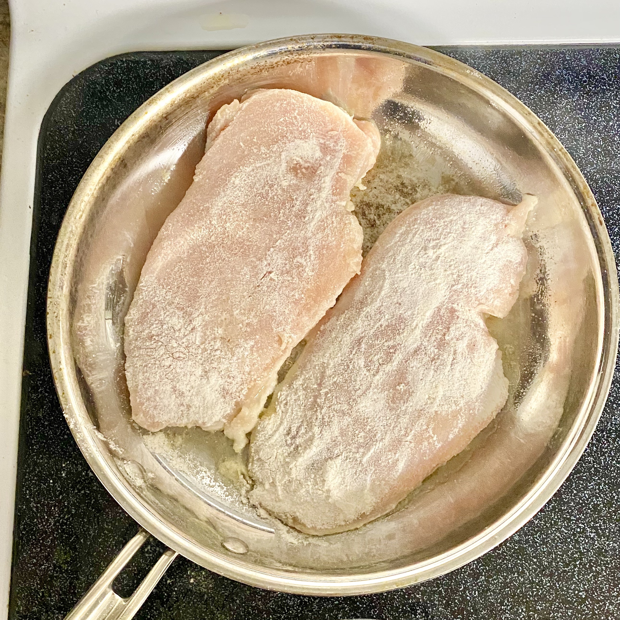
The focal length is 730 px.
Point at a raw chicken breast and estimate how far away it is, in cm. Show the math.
Pixel: (246, 260)
Edge pixels: (157, 429), (323, 101)
Size in pixels = √((323 - 157)² + (429 - 101)²) = 368 px
Actual size ≈ 18.5 cm
Depth = focal length · actual size / size in pixels = 730 · 18.5 / 368 = 36.7 cm
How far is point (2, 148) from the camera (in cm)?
39.0
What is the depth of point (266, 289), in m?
0.365
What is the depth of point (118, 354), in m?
0.381
